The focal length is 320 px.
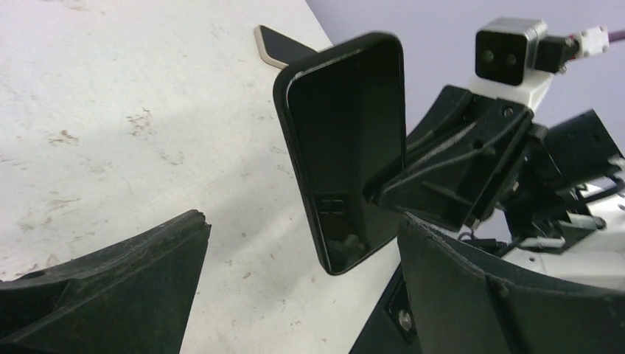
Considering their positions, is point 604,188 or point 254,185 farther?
point 254,185

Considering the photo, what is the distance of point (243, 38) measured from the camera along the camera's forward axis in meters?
0.501

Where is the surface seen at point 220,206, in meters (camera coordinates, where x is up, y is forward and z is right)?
(-0.027, 0.349, -0.099)

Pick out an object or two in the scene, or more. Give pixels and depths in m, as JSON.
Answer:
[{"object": "case", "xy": [346, 147], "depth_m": 0.174}]

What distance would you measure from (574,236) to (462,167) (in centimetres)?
18.2

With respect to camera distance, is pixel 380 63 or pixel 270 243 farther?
pixel 270 243

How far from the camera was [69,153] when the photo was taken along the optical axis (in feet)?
0.878

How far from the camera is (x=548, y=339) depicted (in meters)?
0.055

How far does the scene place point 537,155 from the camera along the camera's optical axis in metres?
0.264

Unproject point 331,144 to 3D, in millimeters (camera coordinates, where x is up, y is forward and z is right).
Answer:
(19, 168, 11)

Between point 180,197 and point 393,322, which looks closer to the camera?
point 180,197

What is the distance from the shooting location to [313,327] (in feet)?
1.214

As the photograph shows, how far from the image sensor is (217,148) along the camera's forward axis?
37.9 cm

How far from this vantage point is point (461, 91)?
245mm

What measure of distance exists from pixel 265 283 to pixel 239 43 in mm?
359

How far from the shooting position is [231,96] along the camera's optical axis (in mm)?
431

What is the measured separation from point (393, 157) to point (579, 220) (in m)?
0.237

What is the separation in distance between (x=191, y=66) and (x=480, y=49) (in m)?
0.328
